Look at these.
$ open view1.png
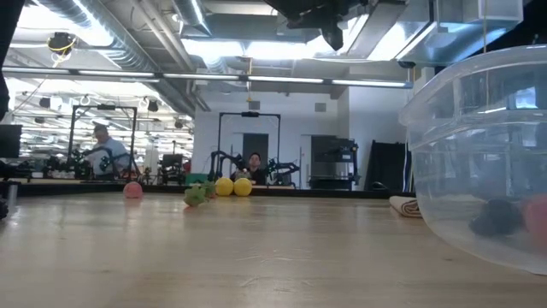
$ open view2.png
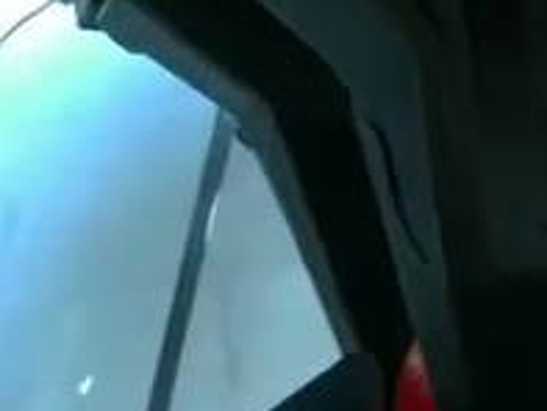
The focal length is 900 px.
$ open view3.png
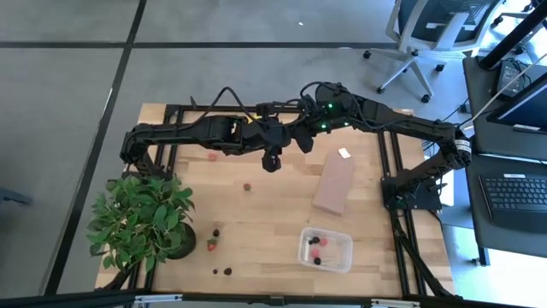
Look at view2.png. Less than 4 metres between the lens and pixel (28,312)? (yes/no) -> yes
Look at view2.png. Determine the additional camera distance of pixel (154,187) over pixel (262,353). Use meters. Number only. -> 0.46
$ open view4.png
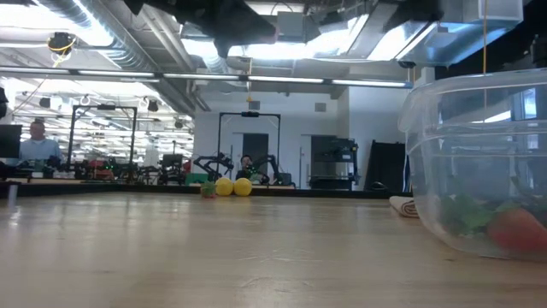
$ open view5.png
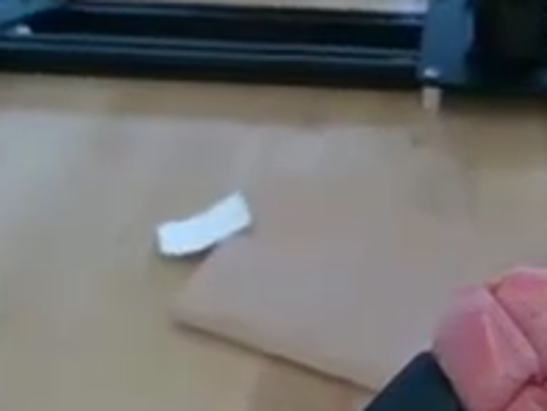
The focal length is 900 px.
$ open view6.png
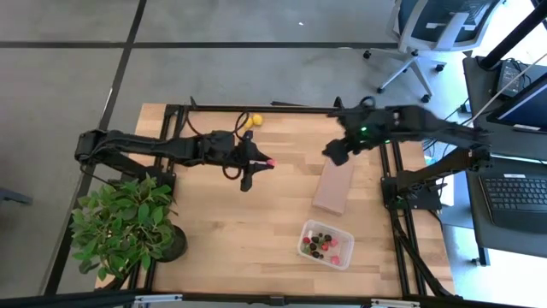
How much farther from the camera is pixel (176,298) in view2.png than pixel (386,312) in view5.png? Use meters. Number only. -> 1.69
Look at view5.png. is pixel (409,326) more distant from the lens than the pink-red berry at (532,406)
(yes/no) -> yes
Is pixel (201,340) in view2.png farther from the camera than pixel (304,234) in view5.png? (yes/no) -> yes
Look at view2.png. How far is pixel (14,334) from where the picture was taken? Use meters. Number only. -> 2.54
